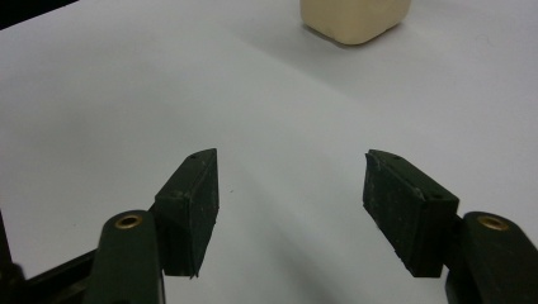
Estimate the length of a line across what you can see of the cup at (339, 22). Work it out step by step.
Real span ≈ 8.6 cm
Edges: (303, 22), (399, 22)
Span in pixels = 399 - 303 = 96 px
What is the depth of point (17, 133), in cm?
23.2
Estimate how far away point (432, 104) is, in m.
0.194
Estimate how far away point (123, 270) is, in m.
0.052
